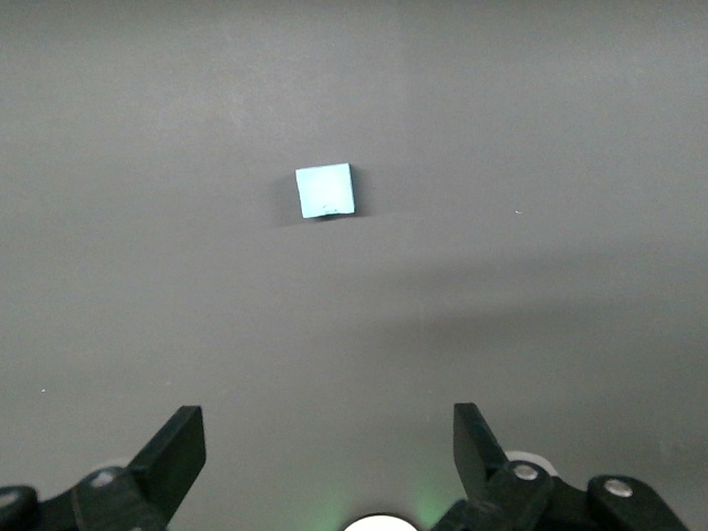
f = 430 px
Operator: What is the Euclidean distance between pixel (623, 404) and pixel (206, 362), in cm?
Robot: About 61.9 cm
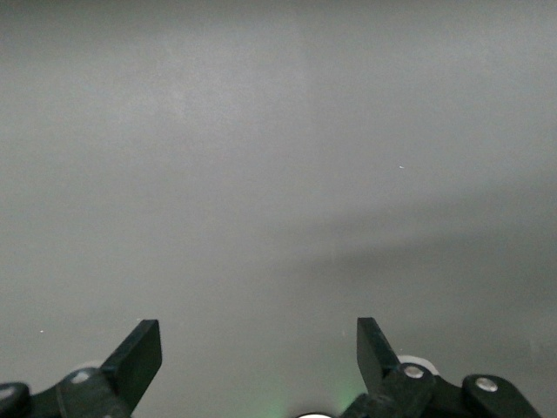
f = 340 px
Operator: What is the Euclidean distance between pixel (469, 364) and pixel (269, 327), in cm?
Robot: About 39.6 cm
